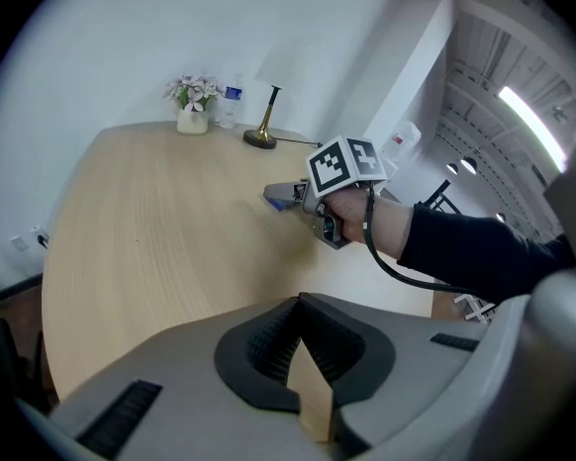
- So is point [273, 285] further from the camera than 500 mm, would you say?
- No
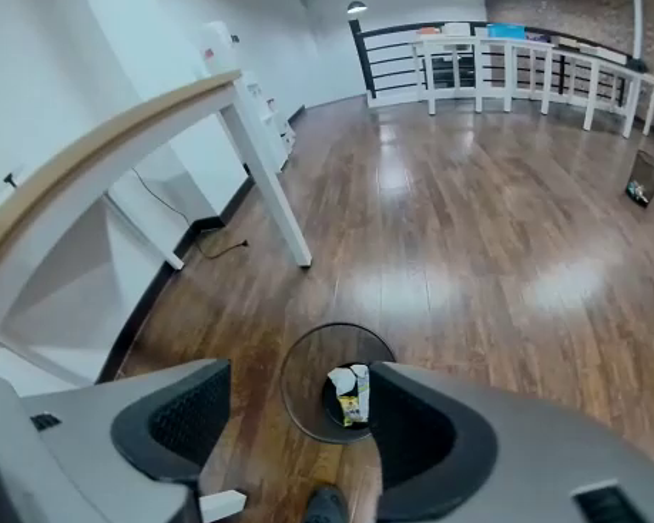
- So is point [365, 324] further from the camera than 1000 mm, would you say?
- No
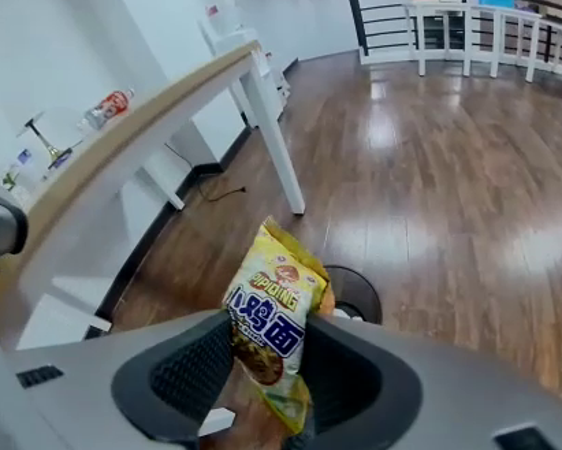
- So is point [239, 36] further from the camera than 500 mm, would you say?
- Yes
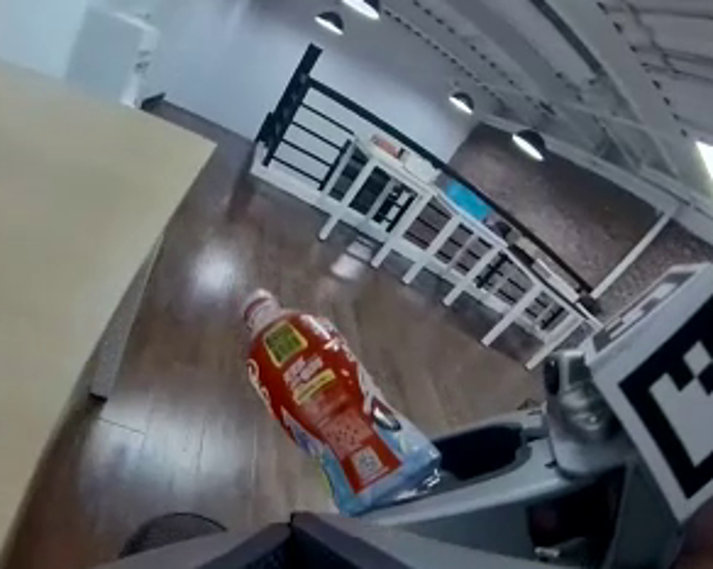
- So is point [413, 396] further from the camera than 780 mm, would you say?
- Yes
